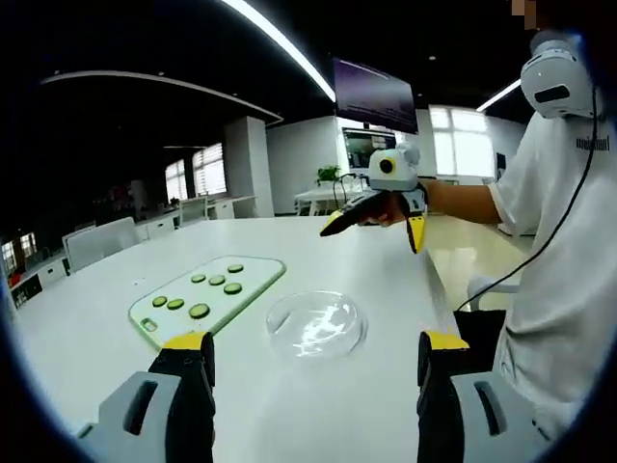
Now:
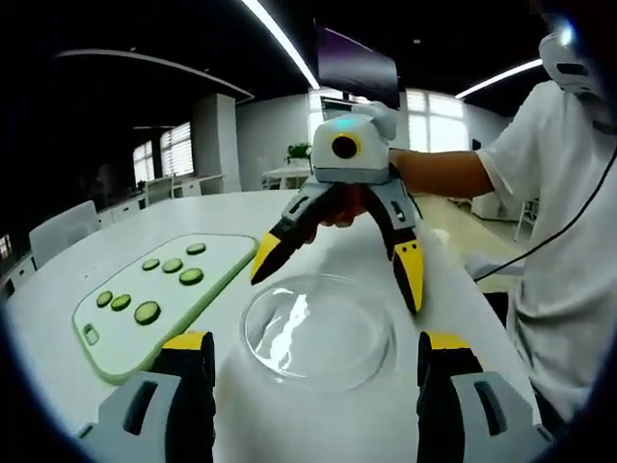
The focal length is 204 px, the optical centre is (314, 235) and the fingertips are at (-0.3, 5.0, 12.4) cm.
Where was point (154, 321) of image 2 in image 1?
[205, 316]
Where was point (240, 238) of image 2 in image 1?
[272, 261]
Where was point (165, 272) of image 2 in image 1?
[211, 284]
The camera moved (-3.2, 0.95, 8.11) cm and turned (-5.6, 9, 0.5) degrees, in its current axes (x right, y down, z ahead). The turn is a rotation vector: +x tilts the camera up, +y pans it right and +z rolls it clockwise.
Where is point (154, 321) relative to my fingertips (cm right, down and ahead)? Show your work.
Same point in image 1: (205, 316)
Lens distortion: too large to triangulate
Depth ≈ 13.0 cm
Right of the camera ≈ -14.5 cm
Down from the camera ≈ 7.8 cm
From the fingertips = (right, down, depth) − fingertips = (-14.5, 7.8, 13.0) − (-0.3, 5.0, 12.4) = (-14.2, 2.8, 0.6) cm
Between the fingers? no
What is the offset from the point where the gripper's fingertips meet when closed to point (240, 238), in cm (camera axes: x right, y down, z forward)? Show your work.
Same point in image 1: (272, 261)
Lens distortion: small
Corrected for the turn = (272, 261) rotated by (5.6, -9, -0.5) degrees = (238, 242)
Disparity in y = 242 − 238 = 4 px, too small to triangulate
Depth ≈ 30.9 cm
Right of the camera ≈ -11.7 cm
Down from the camera ≈ 0.6 cm
From the fingertips = (right, down, depth) − fingertips = (-11.7, 0.6, 30.9) − (-0.3, 5.0, 12.4) = (-11.4, -4.4, 18.5) cm
Between the fingers? no
